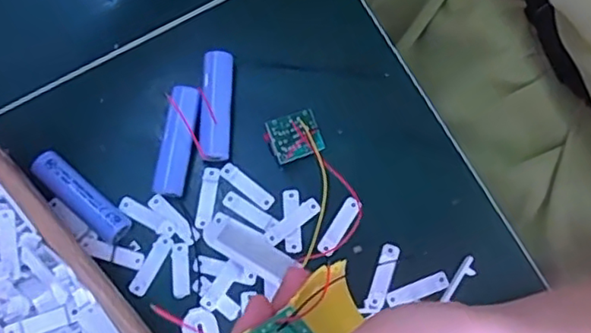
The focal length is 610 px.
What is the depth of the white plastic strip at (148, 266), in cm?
35.5
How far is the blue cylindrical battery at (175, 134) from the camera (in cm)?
36.5
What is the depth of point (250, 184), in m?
0.365
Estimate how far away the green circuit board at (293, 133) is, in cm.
36.5
